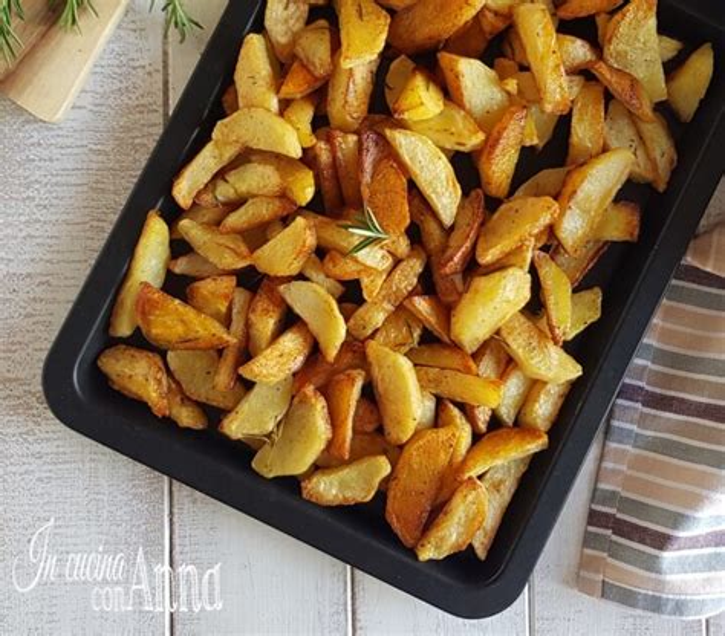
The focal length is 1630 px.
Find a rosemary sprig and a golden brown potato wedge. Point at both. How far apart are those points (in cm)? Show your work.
Rosemary sprig: pixel (366, 231), depth ~ 85.8 cm
Golden brown potato wedge: pixel (141, 272), depth ~ 88.6 cm
Difference in the image plane ~ 12.4 cm
Depth difference = 88.6 - 85.8 = 2.8 cm
Straight-line distance = sqrt(difference in the image plane**2 + depth difference**2) = sqrt(12.4**2 + 2.8**2) = 12.7 cm
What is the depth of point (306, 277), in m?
0.89
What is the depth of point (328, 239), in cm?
87.7
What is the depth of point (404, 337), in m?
0.90
